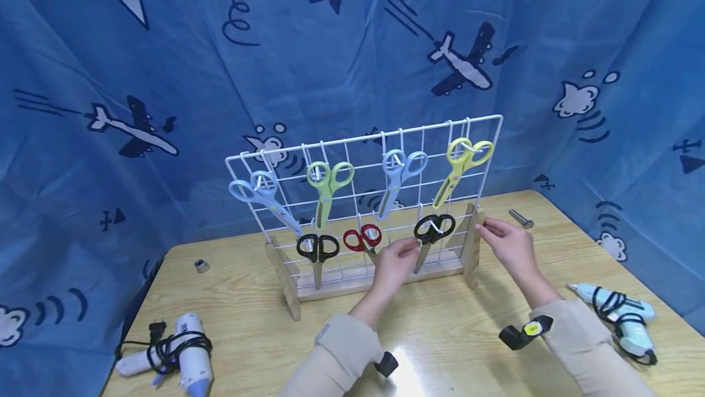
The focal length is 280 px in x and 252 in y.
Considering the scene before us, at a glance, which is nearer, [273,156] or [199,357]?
[199,357]

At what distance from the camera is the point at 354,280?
1.838 ft

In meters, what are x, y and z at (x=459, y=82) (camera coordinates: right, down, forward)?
(0.204, -0.248, 0.532)

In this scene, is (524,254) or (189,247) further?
(189,247)

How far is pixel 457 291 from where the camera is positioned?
0.542 metres

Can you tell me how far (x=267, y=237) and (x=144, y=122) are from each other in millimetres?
331

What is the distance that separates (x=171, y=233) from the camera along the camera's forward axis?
68.5 cm

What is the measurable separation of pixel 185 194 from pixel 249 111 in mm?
271

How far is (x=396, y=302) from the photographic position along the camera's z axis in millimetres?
547

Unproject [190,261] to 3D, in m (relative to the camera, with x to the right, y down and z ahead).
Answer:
(-0.398, 0.172, 0.679)

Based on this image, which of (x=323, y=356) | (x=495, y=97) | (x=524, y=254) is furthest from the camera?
(x=495, y=97)

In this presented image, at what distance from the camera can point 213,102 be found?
0.474m

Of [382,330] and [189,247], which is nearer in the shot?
[382,330]

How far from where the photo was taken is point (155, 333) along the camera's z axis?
20.83 inches

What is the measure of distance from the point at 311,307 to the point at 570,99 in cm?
67.0

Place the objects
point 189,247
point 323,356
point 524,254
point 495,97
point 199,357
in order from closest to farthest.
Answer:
point 323,356, point 524,254, point 199,357, point 495,97, point 189,247

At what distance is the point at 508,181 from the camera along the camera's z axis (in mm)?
715

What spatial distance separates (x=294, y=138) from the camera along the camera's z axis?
559 mm

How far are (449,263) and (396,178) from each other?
29.5 cm

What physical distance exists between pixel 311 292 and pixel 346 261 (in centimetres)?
12.4

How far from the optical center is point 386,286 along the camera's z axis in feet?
1.355

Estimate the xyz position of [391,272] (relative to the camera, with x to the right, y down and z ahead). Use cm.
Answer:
(5.9, 12.5, 42.2)

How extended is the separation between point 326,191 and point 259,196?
3.52 inches
